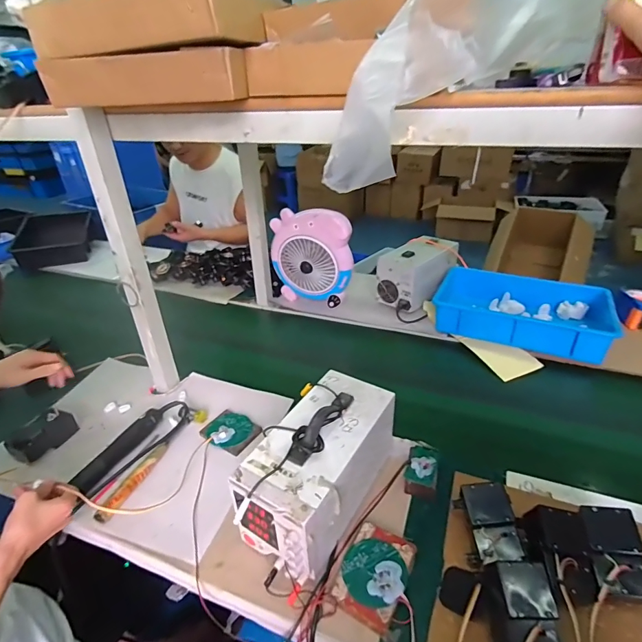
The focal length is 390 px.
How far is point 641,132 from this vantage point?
1.301ft

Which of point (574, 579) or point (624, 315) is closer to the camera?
point (574, 579)

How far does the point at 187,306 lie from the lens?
1.230 meters

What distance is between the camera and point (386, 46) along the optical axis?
14.12 inches

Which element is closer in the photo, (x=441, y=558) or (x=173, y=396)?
(x=441, y=558)

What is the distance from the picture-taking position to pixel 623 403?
32.44 inches

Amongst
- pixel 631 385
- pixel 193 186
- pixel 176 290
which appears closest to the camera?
pixel 631 385

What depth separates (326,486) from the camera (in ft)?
1.620

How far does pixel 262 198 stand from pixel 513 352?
0.752 metres

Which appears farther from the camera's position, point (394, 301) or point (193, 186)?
point (193, 186)

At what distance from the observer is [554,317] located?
1033mm

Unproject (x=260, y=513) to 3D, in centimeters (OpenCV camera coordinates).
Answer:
(-7.9, 25.0, 50.7)

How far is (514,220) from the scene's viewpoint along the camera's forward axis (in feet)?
6.665

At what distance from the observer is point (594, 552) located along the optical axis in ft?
1.651

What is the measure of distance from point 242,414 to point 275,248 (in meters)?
0.506

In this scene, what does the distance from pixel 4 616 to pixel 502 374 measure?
0.971 m

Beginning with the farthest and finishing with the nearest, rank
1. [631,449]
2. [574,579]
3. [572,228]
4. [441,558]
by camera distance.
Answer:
1. [572,228]
2. [631,449]
3. [441,558]
4. [574,579]

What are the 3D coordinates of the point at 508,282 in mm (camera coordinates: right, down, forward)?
(517, -105, 1080)

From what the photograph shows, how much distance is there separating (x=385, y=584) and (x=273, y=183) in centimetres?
90.8

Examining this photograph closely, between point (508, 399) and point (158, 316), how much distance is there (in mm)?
758

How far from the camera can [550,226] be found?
6.373ft

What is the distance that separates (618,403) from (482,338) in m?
0.304

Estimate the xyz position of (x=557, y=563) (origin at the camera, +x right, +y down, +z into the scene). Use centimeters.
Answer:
(29.6, 30.4, 49.0)
